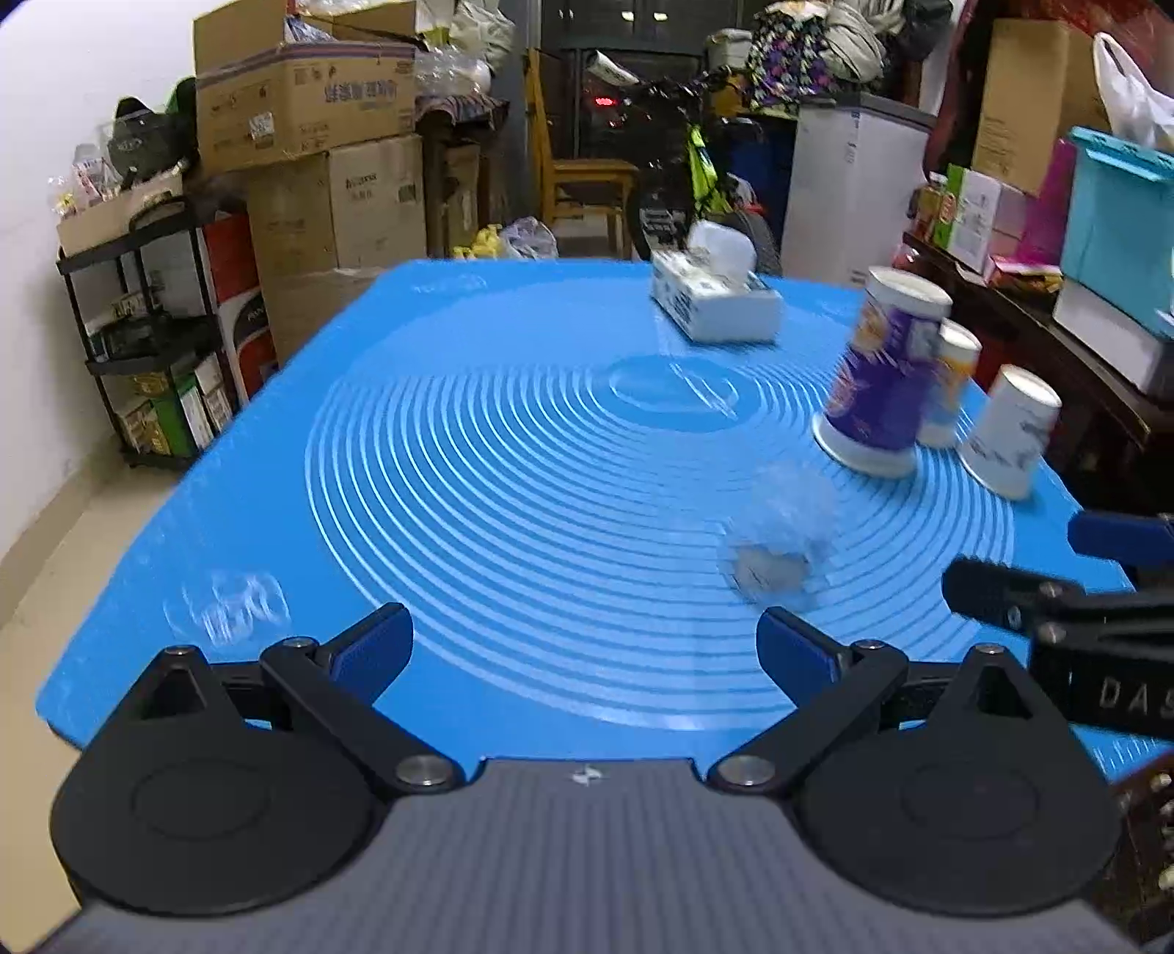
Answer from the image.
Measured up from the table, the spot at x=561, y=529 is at 0.0 in.
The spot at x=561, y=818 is 5.4 in above the table.
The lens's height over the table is 7.8 in.
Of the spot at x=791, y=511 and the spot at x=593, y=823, the spot at x=791, y=511 is lower.
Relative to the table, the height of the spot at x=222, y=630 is 0.0 in.
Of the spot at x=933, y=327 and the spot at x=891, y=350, the spot at x=933, y=327 is higher.
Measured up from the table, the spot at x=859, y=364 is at 2.6 in.
